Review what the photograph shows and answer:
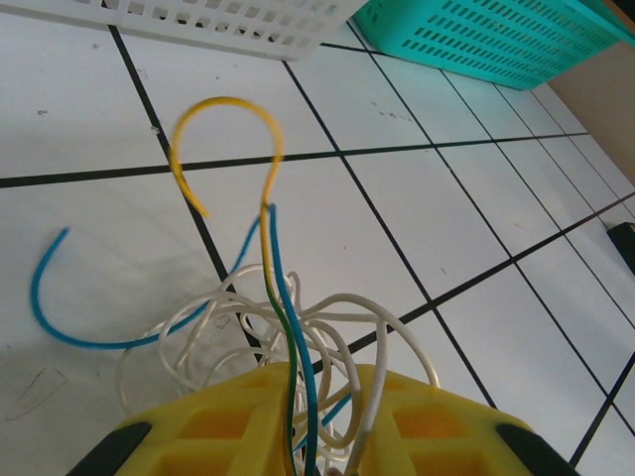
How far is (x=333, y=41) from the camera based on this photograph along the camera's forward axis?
0.300m

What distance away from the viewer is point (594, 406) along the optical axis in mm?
229

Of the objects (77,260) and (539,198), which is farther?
(539,198)

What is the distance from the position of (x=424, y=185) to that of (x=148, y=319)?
0.191m

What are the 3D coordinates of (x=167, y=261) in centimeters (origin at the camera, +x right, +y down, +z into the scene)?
(-5.5, 0.8, 14.5)

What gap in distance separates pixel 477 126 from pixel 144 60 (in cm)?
28.5

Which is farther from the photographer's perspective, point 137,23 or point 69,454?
point 137,23

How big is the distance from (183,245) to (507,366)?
177 mm

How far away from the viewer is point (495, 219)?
28.4 cm

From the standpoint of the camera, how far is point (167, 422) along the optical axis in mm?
65

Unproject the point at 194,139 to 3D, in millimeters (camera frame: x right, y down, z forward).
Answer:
(-56, -47, 181)

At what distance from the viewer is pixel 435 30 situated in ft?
1.014

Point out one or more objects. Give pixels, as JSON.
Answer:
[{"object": "cables", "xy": [283, 317]}]

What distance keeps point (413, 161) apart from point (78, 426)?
233mm

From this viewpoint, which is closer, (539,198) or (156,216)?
(156,216)

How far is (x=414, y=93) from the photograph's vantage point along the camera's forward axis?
323mm

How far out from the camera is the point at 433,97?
0.338 m

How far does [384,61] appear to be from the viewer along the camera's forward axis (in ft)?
1.069
